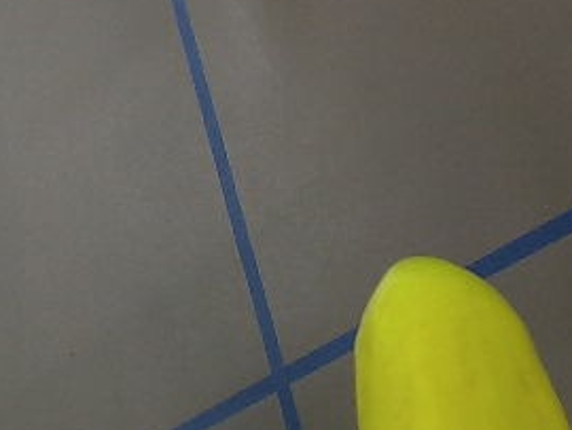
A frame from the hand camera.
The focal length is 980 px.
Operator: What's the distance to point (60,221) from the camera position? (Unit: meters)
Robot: 0.689 m
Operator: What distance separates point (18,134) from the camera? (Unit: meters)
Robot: 0.736 m
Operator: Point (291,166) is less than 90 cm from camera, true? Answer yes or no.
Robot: yes
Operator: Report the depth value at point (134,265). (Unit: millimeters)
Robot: 629 mm
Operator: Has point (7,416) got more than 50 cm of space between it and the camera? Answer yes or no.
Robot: yes
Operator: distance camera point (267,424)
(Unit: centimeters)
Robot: 53.6 cm
